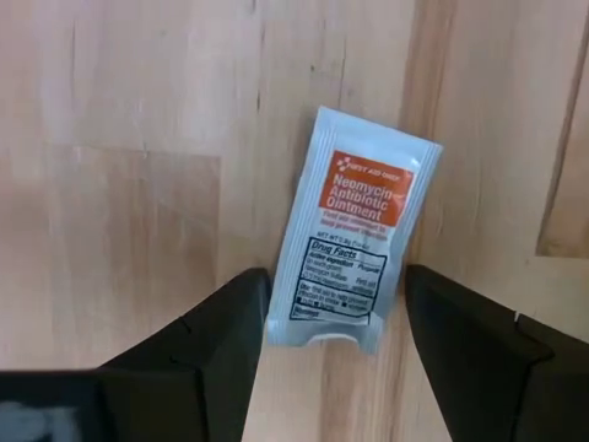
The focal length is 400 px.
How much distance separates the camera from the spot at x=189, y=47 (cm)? Approx. 7.8 centimeters.
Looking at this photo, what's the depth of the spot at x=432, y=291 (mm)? Approx. 87 millimeters.
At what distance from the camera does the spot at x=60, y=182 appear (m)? Approx. 0.085 meters.
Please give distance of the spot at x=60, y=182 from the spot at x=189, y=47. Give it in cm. Approx. 3.9 centimeters.
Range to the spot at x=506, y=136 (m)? Approx. 0.083 meters.
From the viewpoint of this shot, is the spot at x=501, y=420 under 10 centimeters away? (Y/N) Y.
